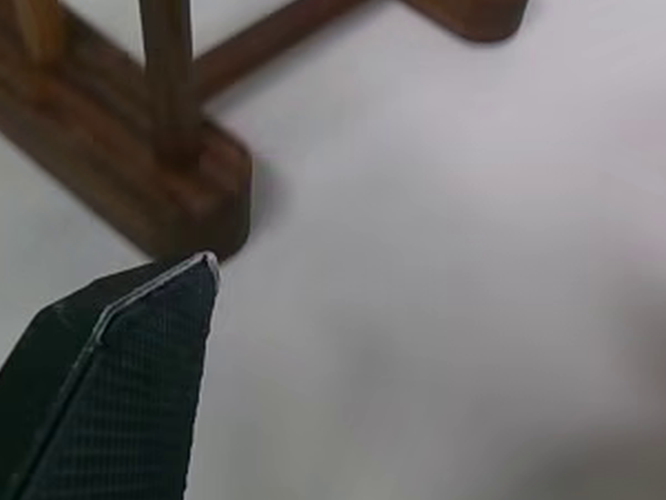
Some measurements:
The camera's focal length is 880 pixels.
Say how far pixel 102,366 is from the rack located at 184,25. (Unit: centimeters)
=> 9.7
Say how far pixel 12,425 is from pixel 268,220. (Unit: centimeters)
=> 12.1
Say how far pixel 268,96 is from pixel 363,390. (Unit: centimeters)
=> 8.2
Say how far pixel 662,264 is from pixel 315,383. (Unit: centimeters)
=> 8.3
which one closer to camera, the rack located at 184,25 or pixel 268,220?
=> rack located at 184,25
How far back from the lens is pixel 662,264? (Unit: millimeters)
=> 188
